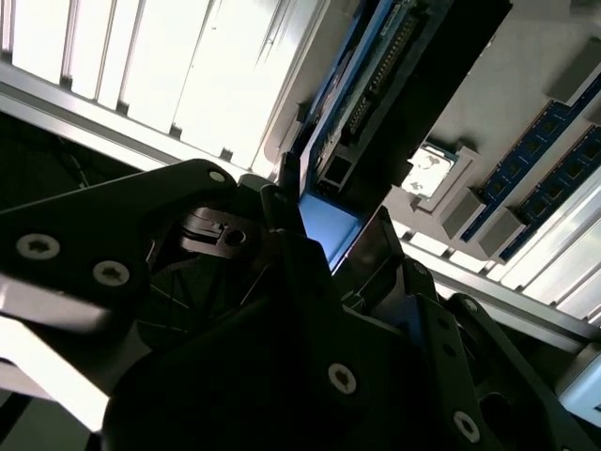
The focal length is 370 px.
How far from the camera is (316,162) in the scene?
0.13 meters

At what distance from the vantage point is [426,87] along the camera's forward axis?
0.329 feet

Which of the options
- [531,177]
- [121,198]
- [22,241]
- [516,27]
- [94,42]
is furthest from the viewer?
[531,177]

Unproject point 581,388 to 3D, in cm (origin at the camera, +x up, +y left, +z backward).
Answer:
(-15.5, -26.5, -34.5)

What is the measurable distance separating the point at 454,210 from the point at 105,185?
0.833 feet

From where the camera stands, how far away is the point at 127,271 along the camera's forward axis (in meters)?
0.07

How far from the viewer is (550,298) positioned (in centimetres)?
33.4

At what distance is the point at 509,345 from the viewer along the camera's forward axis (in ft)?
0.35

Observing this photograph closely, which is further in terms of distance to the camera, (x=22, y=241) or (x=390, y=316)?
(x=390, y=316)

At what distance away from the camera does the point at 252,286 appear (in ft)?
0.34

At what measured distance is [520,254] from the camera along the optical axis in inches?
12.29

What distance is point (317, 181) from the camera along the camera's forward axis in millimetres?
117

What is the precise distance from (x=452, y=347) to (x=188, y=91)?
0.774 feet

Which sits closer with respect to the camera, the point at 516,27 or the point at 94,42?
the point at 516,27

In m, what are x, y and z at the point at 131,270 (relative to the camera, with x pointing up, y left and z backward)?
(-0.009, 0.031, -0.068)

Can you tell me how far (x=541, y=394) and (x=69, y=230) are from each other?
11.2 cm

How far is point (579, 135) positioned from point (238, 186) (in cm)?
25.6

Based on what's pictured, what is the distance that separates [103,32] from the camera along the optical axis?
0.783 ft

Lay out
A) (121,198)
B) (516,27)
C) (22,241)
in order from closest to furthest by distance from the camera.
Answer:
(22,241) < (121,198) < (516,27)

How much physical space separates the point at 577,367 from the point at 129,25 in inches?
18.53

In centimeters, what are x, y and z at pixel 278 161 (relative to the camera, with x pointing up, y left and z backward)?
(4.4, 1.5, -26.4)

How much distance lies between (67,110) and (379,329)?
27.9cm

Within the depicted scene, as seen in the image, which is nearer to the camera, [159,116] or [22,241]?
[22,241]
